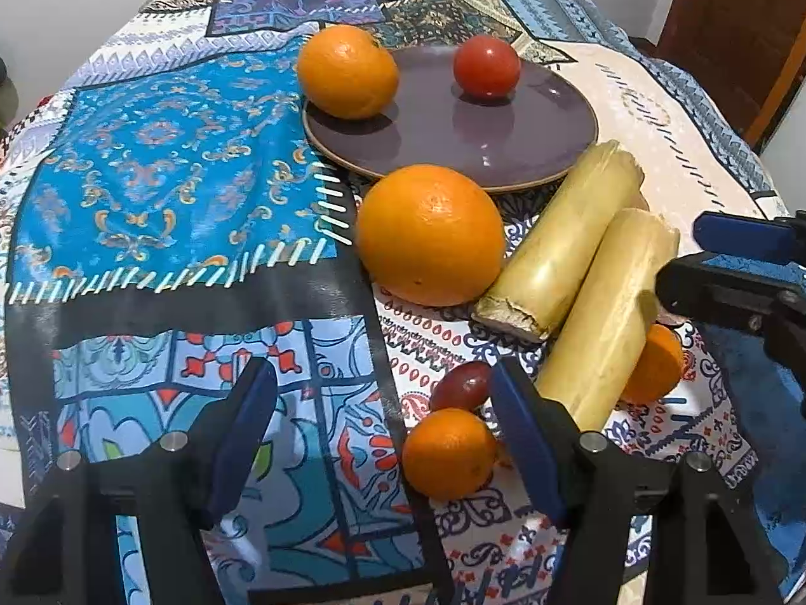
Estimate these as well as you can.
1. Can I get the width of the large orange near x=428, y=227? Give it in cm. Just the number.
6.0
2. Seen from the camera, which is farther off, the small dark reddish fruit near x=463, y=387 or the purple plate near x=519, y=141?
purple plate
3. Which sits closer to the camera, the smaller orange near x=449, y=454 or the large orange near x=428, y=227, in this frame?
smaller orange
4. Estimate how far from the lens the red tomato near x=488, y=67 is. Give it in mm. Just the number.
238
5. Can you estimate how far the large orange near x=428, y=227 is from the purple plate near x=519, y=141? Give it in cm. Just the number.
13.2
